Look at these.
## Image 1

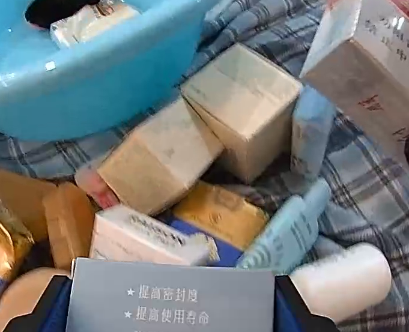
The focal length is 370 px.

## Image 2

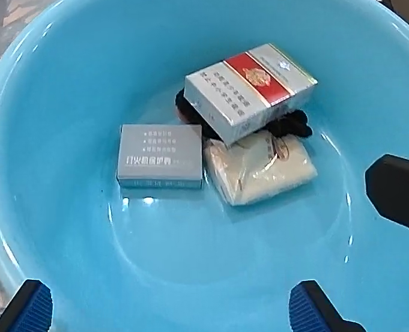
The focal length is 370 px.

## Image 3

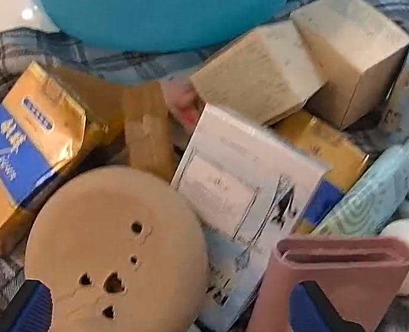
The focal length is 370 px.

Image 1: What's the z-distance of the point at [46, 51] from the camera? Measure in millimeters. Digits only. 324
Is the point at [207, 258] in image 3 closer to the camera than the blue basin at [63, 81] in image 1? Yes.
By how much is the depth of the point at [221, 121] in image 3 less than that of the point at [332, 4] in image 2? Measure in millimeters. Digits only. 110
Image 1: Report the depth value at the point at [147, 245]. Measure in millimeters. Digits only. 162
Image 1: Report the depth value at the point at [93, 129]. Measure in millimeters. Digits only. 261
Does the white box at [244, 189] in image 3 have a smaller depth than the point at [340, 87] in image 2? Yes.
